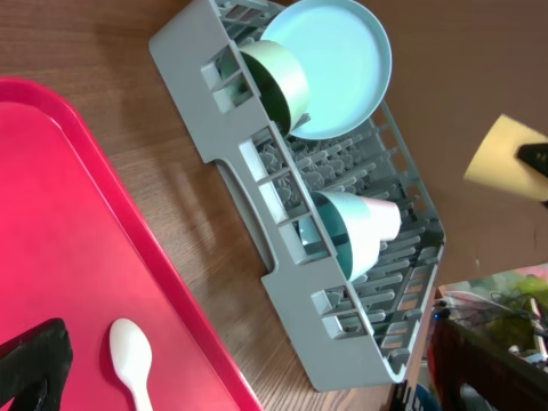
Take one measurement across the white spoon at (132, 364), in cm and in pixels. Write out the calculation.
Real size ~ 2.8 cm
Endpoints: (113, 364), (150, 364)
Apparent size = 150 - 113 = 37 px
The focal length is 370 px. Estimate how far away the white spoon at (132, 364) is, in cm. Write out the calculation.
Distance = focal length * real size / apparent size = 370 * 2.8 / 37 = 28.0 cm
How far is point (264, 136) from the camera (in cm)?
39.7
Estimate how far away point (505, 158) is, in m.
0.383
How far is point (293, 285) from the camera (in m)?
0.428
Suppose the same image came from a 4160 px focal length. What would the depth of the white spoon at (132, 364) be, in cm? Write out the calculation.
Distance = focal length * real size / apparent size = 4160 * 2.8 / 37 = 314.8 cm
